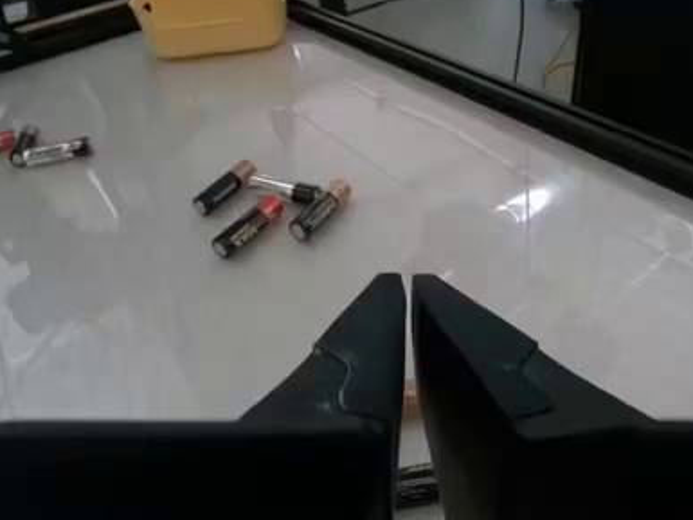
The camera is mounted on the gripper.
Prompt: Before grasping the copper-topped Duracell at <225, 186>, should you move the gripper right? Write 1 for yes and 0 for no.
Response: 0

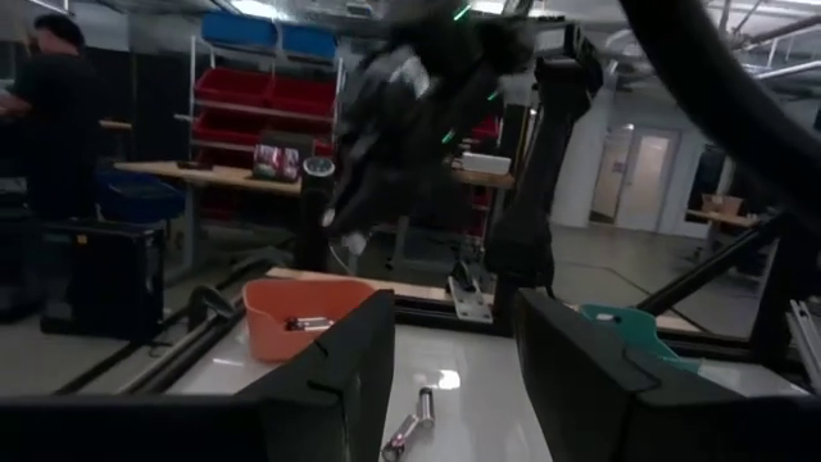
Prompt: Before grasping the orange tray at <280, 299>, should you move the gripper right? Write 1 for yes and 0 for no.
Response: 0

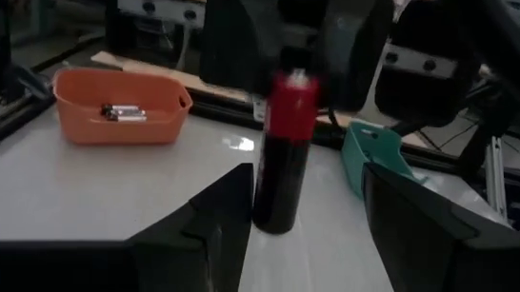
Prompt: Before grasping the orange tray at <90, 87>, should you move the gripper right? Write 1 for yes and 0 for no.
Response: 0

